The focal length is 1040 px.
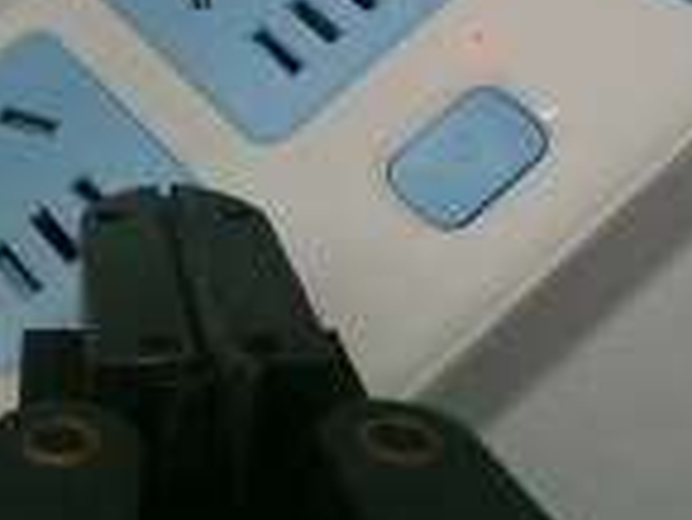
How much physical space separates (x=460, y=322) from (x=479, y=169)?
0.72 inches

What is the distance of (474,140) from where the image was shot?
5.08 inches

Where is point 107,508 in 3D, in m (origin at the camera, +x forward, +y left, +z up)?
(0.064, 0.015, -0.016)

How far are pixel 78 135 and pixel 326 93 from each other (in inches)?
1.21

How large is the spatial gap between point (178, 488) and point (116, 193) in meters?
0.053

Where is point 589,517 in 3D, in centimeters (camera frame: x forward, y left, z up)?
(14.7, -3.0, -3.3)

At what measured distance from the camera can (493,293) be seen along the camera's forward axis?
125mm

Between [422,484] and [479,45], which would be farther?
[479,45]

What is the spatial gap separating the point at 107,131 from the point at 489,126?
0.046 meters

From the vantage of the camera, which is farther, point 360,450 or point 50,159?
point 50,159

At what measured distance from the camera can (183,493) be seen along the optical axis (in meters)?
0.080

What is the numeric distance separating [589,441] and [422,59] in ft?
0.184

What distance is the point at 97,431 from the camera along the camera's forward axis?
0.235ft

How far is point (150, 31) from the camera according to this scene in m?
0.130

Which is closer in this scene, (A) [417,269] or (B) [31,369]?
(B) [31,369]

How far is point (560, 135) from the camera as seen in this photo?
131 millimetres

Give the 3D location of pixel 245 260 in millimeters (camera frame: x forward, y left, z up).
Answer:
(91, 9, 0)

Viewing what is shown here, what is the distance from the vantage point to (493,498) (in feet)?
0.232

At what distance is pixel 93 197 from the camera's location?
0.125 metres

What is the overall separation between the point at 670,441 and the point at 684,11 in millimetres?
55

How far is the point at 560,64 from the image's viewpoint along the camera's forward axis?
13.3 centimetres
